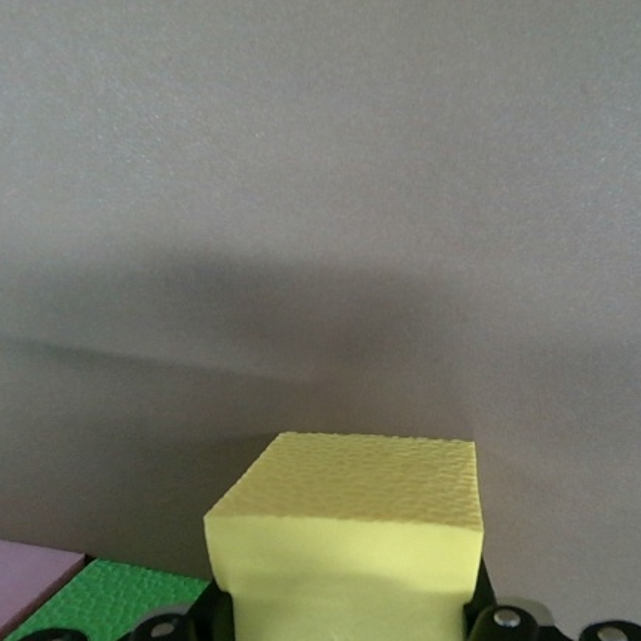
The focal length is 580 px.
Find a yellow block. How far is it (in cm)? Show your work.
Location: (346, 540)
Edge pixels: (214, 572), (475, 572)
Span in pixels = 475 - 214 = 261 px
Real span ~ 5.7 cm
Depth = focal length * real span / span in pixels = 580 * 5.7 / 261 = 12.7 cm
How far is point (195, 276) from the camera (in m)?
0.172
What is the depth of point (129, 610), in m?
0.176
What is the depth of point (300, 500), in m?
0.128
